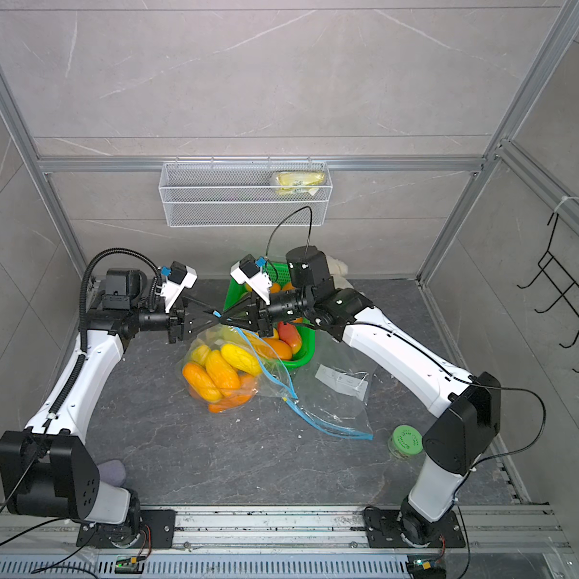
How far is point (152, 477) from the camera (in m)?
0.825
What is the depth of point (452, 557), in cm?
72.1
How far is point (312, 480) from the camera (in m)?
0.820
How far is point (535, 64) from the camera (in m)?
0.768
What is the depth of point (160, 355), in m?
1.032
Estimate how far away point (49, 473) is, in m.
0.452
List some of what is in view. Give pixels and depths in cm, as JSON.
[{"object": "yellow orange mango", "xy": [198, 378], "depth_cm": 83.5}, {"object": "grey purple cloth", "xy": [114, 472], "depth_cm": 80.4}, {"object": "green round disc", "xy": [411, 438], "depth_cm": 83.2}, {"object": "yellow sponge in wire basket", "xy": [287, 182], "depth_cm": 86.9}, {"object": "red mango", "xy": [288, 334], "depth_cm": 102.2}, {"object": "metal base rail", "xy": [25, 542], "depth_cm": 75.1}]
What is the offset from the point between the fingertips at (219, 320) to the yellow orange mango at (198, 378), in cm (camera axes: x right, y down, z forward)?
-5.9, 14.2, 13.8
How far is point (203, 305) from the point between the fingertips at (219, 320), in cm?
5.6
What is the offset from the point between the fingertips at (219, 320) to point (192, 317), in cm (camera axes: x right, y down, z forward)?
-4.9, -0.6, -3.4
